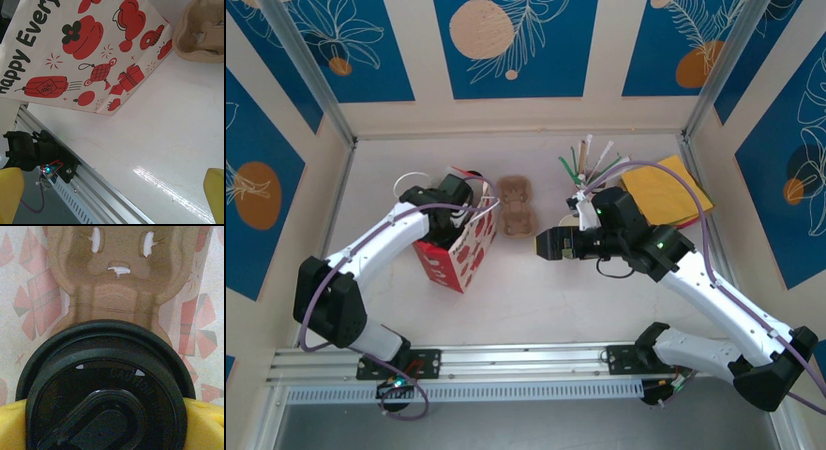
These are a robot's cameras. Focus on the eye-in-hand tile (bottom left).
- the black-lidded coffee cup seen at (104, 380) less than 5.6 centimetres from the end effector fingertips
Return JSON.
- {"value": true}
